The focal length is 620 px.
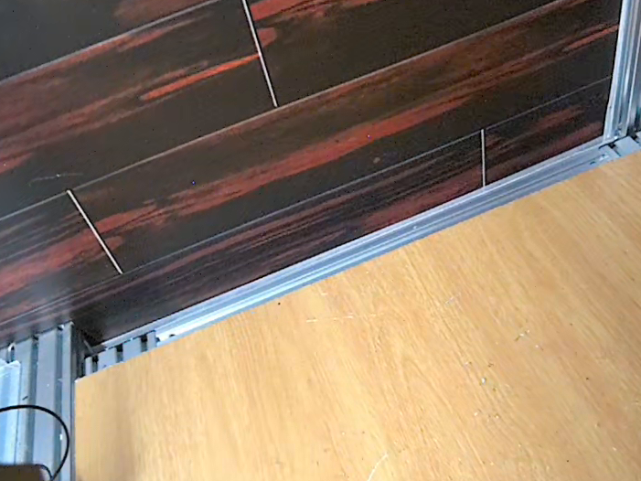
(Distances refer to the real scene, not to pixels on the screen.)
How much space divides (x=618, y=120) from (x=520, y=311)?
1.051 ft

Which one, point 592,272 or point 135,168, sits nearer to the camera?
point 592,272

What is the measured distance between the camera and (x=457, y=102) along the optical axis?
72.5 centimetres

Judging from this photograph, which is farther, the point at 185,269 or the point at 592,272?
the point at 185,269

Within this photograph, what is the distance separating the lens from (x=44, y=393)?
0.673 metres

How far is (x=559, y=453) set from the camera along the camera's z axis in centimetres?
47.6

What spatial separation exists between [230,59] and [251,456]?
35.6 centimetres

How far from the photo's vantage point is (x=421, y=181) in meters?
0.772

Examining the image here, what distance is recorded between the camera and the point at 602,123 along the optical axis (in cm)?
79.4

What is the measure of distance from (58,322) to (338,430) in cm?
39.1

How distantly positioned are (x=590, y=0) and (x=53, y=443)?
713mm

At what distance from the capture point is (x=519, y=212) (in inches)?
27.19

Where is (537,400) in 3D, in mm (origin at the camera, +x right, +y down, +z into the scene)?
(192, 132, 515)

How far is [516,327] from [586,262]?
10.6cm

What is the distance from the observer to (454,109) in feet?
2.384

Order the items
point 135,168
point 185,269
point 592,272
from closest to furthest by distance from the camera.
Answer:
1. point 592,272
2. point 135,168
3. point 185,269

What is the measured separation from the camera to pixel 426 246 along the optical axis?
689 millimetres

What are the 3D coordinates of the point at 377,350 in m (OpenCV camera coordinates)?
(0.059, 0.105, 0.601)

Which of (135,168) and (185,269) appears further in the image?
(185,269)

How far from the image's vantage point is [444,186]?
2.569 feet

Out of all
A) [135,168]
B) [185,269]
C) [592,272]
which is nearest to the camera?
[592,272]

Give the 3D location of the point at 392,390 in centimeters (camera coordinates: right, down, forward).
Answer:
(7.0, 13.4, 56.3)

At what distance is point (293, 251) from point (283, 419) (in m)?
0.253
